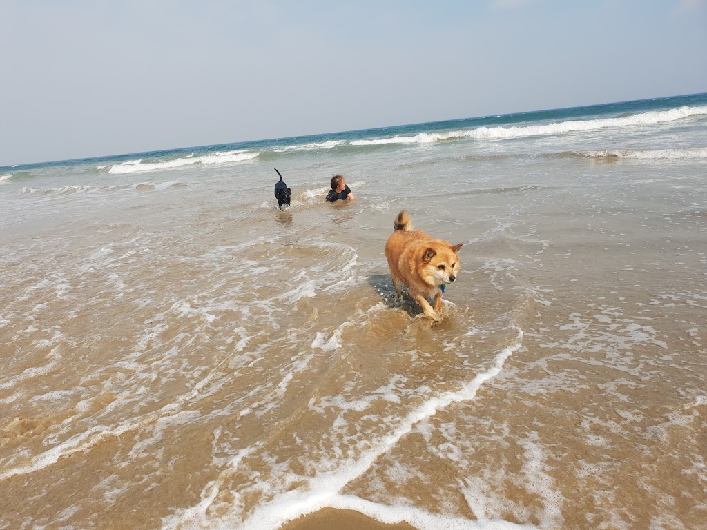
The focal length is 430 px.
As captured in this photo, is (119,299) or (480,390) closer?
(480,390)

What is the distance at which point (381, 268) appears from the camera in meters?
5.92

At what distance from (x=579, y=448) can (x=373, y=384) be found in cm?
139

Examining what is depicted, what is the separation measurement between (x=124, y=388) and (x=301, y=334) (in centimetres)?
153

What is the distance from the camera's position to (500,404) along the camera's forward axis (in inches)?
114

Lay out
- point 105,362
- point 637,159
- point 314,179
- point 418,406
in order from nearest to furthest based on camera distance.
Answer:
point 418,406
point 105,362
point 637,159
point 314,179

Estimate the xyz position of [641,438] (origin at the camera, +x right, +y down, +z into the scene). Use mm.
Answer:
(1656, 1000, 2471)

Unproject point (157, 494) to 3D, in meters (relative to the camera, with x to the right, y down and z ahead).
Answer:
(-1.05, 1.23, 2.29)

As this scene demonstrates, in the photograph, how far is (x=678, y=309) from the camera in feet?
12.9

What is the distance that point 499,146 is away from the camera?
23578 mm

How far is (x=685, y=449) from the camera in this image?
236 cm

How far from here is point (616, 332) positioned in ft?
12.1

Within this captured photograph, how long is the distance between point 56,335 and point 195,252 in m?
3.29

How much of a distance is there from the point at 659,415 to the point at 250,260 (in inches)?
219

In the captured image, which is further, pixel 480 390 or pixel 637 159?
pixel 637 159

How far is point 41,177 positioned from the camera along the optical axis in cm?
4119

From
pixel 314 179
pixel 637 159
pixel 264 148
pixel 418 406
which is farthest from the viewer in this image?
pixel 264 148

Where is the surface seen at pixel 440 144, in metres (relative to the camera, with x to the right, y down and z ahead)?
(6.15, -8.49, 30.22)

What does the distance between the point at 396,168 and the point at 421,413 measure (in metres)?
16.3

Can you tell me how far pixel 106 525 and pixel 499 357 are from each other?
2.80m

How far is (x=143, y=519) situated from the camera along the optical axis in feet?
7.00

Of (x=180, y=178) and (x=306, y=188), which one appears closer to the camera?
(x=306, y=188)

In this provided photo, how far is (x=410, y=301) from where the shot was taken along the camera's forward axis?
16.0ft
